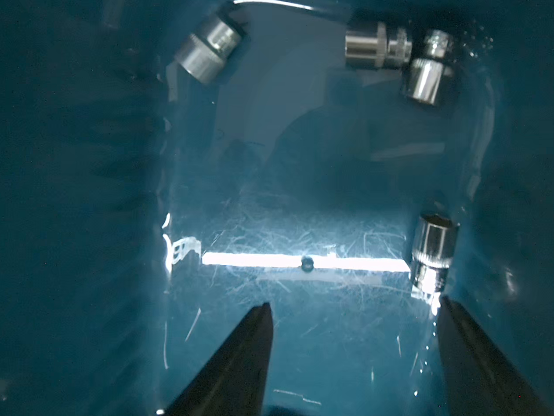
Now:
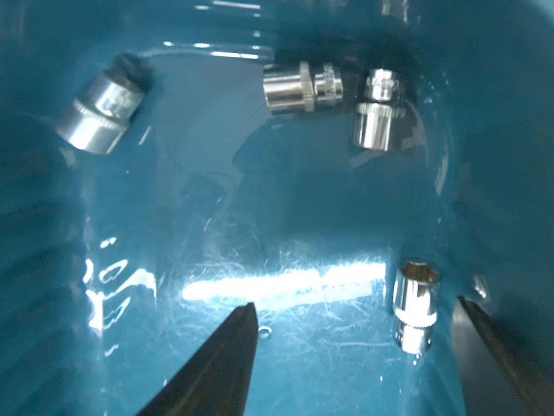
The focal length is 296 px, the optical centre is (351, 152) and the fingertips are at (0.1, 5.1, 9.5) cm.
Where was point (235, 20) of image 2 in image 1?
out of view
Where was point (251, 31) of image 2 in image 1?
out of view
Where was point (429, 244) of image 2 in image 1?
[452, 207]
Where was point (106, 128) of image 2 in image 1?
[212, 60]
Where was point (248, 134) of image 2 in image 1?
[318, 80]
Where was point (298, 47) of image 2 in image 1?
[373, 8]
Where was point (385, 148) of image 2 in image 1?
[431, 101]
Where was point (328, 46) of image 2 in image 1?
[399, 9]
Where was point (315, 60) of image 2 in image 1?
[389, 22]
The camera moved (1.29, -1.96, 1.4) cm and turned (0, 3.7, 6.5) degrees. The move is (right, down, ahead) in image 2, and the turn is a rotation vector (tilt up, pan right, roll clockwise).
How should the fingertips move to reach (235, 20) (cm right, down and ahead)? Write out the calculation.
Same point in image 1: out of view, so can't triangulate
Estimated depth: about 9.1 cm
Right of the camera: about -3.6 cm
Down from the camera: about -3.8 cm
Offset = (right, down, depth) - fingertips = (-3.6, -3.8, 9.1) - (0.1, 5.1, 9.5) = (-3.7, -8.9, -0.4) cm
Between the fingers? no
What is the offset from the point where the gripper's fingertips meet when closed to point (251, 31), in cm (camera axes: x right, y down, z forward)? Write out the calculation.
Same point in image 1: out of view, so can't triangulate
Estimated depth: about 9.6 cm
Right of the camera: about -3.2 cm
Down from the camera: about -3.7 cm
Offset = (right, down, depth) - fingertips = (-3.2, -3.7, 9.6) - (0.1, 5.1, 9.5) = (-3.3, -8.8, 0.1) cm
Between the fingers? no
